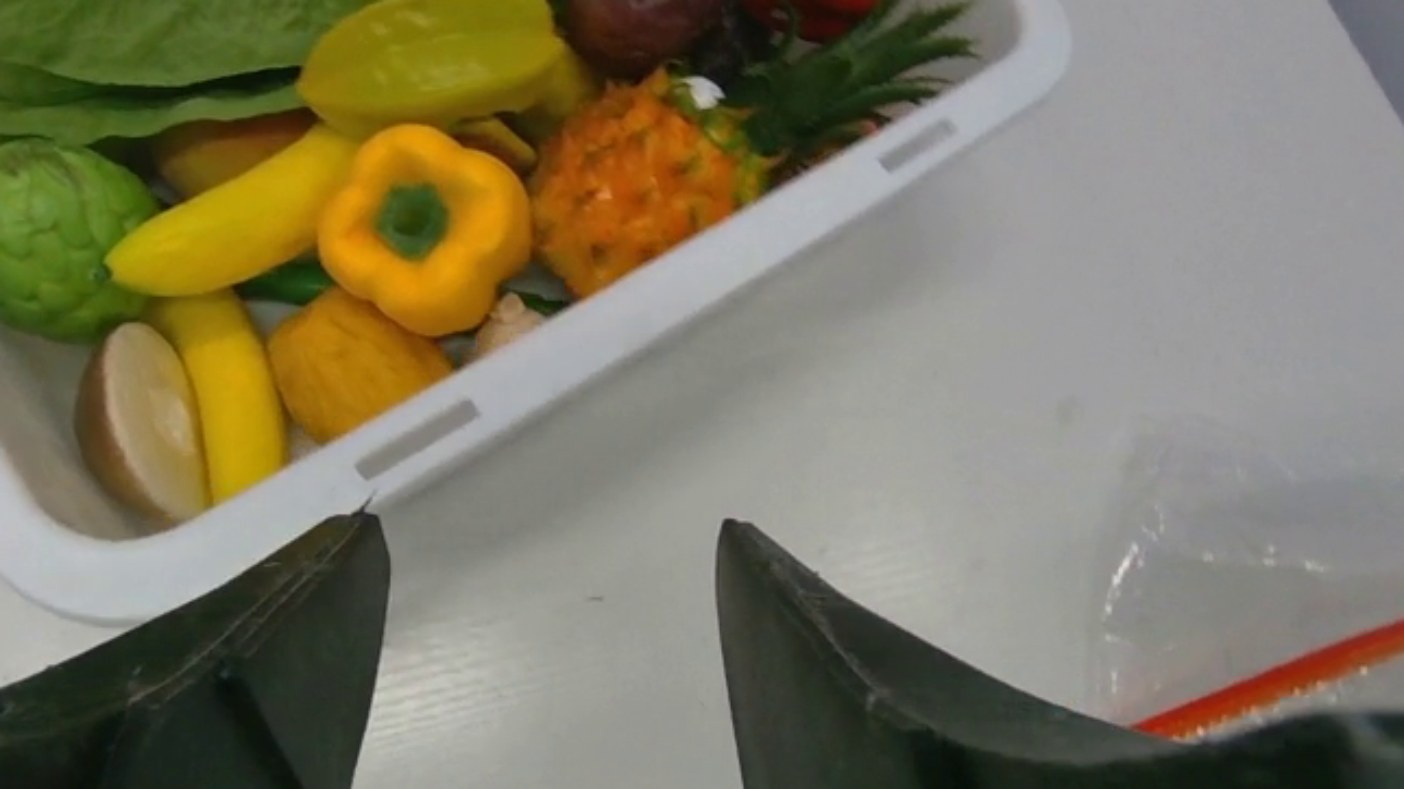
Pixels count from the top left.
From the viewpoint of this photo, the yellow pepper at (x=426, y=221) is 13 inches away.
